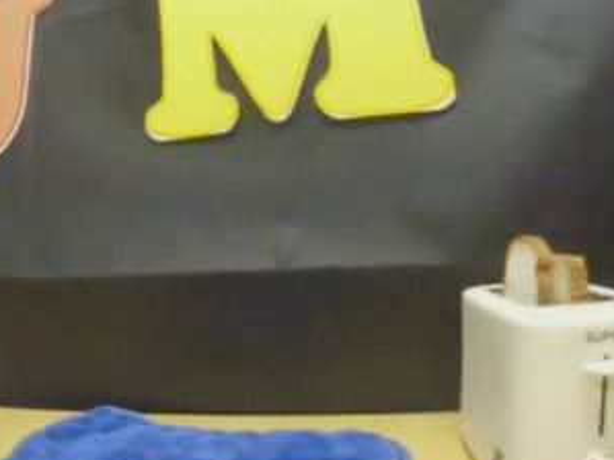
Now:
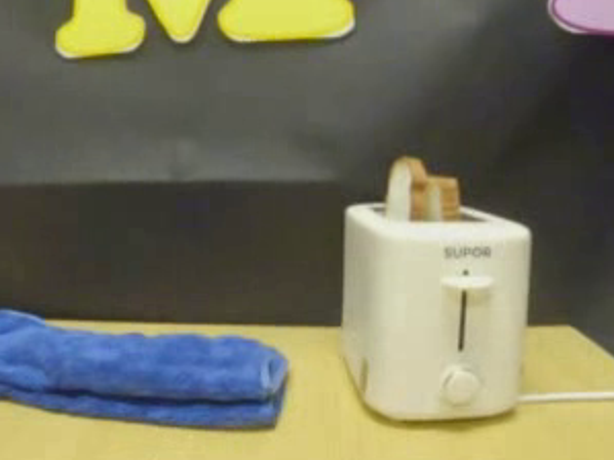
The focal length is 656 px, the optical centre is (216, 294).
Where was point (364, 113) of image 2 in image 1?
[473, 189]
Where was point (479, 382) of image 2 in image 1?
out of view
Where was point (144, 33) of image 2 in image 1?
[238, 113]
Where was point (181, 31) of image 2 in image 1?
[277, 110]
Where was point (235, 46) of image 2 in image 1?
[334, 123]
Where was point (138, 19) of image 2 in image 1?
[231, 98]
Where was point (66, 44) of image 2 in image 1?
[157, 126]
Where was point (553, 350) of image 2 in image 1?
out of view
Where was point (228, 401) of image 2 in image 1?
out of view
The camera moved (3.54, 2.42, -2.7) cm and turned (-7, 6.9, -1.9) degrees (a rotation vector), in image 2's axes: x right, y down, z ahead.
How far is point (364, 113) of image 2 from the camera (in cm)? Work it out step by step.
In image 1: (473, 189)
Lens distortion: too large to triangulate
Depth by eye: about 67.4 cm
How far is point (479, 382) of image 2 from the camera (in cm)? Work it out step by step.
In image 1: out of view, so can't triangulate
Depth by eye: about 46.5 cm
